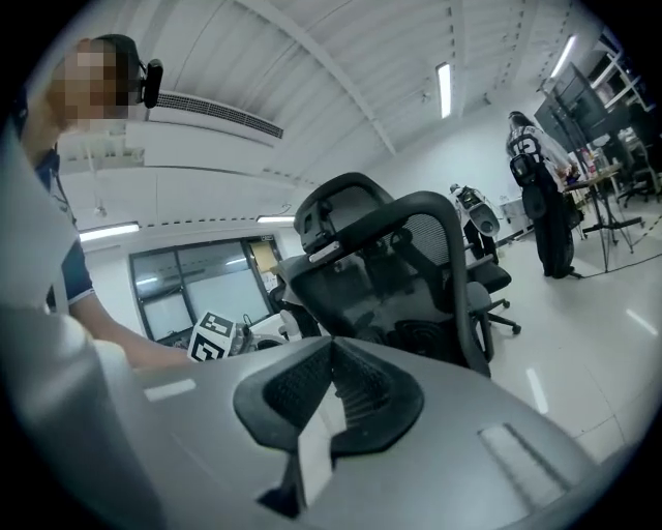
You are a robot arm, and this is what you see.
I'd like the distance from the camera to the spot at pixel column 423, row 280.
1.0 ft or so.
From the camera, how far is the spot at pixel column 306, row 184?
Depth: 10.2 ft.
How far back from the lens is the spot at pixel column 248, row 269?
Its depth is about 11.7 ft.
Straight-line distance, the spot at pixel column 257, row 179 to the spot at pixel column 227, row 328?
~8.4 ft
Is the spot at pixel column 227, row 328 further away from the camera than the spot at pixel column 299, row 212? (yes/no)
No.
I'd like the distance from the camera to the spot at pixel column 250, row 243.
Around 12.4 ft.
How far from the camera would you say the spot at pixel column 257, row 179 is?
Approximately 7.0 ft.
